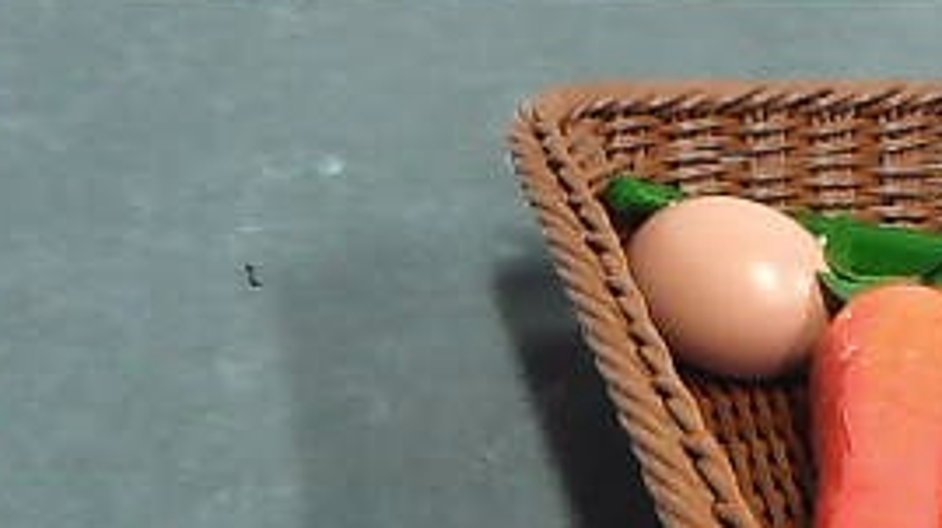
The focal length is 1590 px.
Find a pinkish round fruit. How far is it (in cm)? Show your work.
Location: (730, 284)
Endpoints: (694, 196), (782, 371)
Size in pixels = √((782 − 694)² + (371 − 196)²) = 196 px
Actual size ≈ 5.1 cm
Distance from the camera = focal length × actual size / size in pixels = 1590 × 5.1 / 196 = 41.4 cm
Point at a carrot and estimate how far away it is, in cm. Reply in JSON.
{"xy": [887, 526], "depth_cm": 30.6}
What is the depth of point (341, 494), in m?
0.376
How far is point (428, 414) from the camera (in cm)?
41.0
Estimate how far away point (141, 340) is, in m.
0.432
